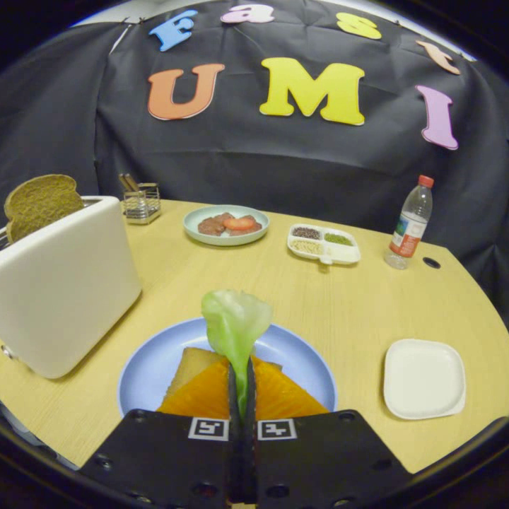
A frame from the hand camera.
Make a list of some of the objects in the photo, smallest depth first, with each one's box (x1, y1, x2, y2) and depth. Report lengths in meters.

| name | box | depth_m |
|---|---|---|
| blue plate | [118, 317, 337, 415] | 0.175 |
| bread slice | [164, 347, 281, 400] | 0.182 |
| clear plastic bottle | [384, 175, 434, 269] | 0.368 |
| white divided dish | [287, 223, 361, 264] | 0.454 |
| red meat slice | [198, 213, 233, 236] | 0.526 |
| metal wire basket | [122, 183, 161, 224] | 0.539 |

